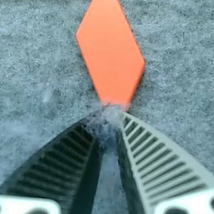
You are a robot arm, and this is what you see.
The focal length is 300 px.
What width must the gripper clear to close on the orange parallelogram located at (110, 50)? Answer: 0.025 m
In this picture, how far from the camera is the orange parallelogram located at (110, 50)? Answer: 0.133 m
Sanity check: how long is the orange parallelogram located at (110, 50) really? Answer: 0.049 m
